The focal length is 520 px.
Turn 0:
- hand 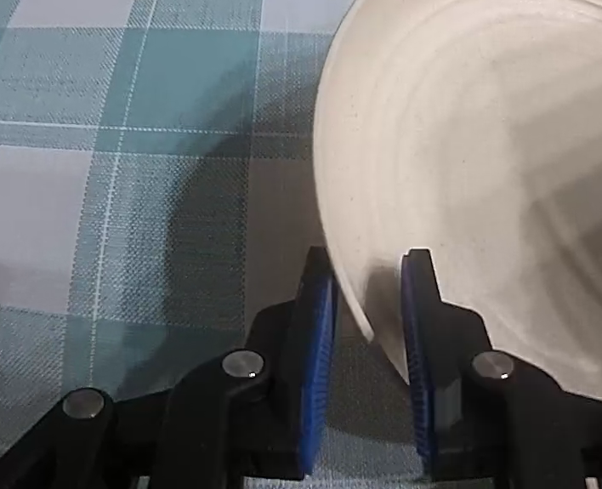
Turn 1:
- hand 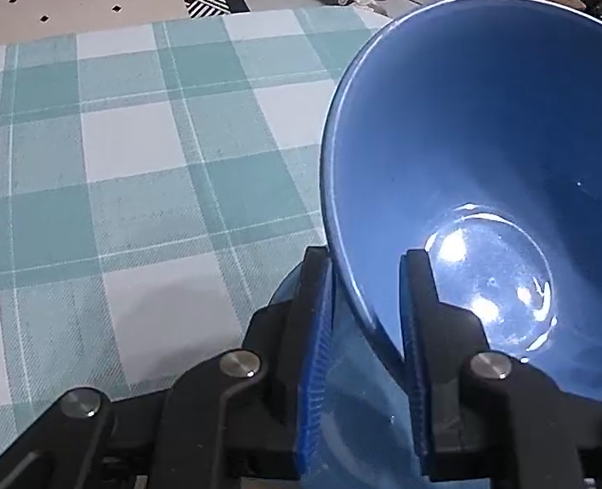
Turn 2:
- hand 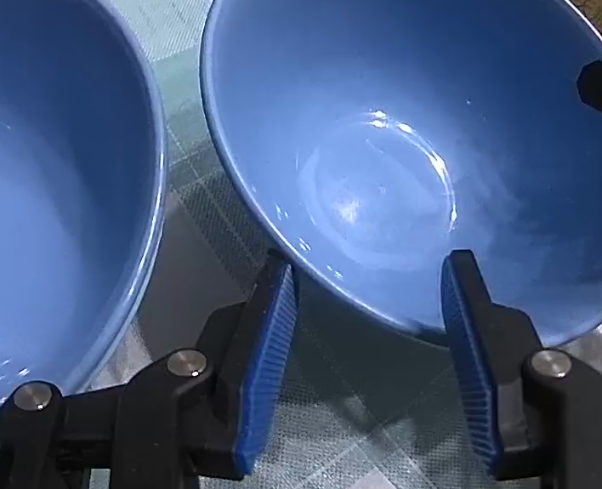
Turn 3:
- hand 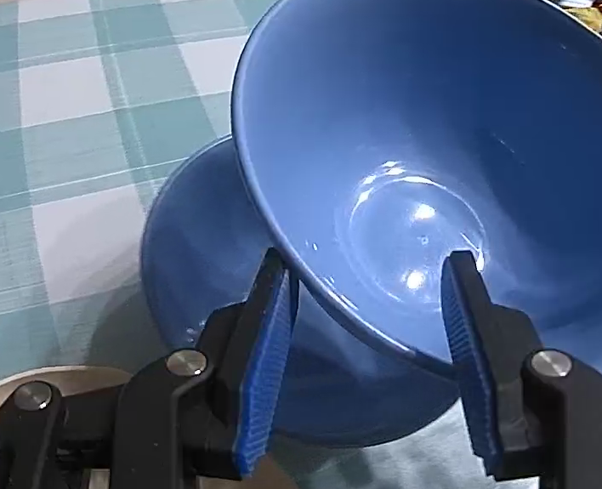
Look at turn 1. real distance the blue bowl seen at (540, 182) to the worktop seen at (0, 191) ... 449 millimeters
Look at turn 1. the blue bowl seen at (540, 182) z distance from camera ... 222 millimeters
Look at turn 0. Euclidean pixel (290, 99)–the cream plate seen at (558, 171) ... 158 millimeters
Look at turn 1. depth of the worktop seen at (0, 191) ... 434 millimeters
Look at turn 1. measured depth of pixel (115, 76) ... 539 millimeters
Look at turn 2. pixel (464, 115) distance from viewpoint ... 228 millimeters
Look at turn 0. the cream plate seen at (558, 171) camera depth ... 173 millimeters
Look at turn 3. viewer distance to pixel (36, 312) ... 377 millimeters
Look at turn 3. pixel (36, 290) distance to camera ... 386 millimeters
